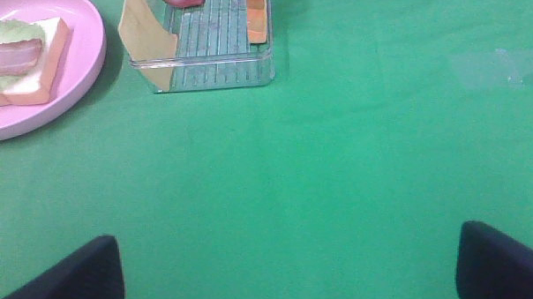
> How far to the left or right of where the gripper is pointing is the slice located at 32,89?
left by 23 centimeters
> How far must the jaws travel forward to reach the level of the slice located at 32,89?
31 centimeters
